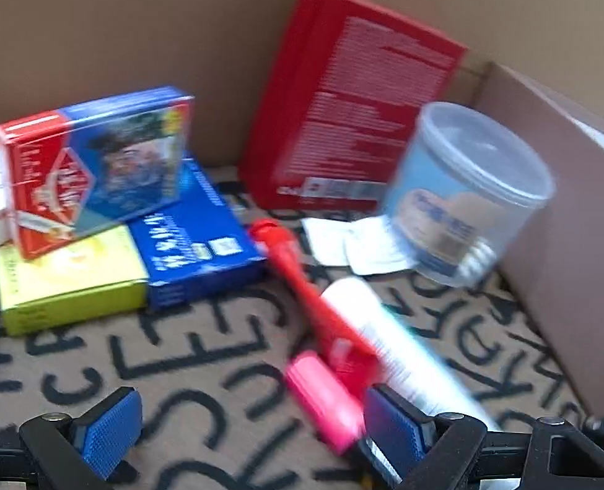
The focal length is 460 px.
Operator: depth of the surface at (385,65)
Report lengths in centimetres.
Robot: 24.6 cm
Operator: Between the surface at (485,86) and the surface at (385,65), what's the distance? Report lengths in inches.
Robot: 5.1 in
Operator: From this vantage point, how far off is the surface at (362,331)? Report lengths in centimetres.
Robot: 19.9 cm
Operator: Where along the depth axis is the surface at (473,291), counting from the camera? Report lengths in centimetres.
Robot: 29.4 cm
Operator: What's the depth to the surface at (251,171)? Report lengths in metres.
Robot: 0.289 m
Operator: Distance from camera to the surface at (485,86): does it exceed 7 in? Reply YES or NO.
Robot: YES
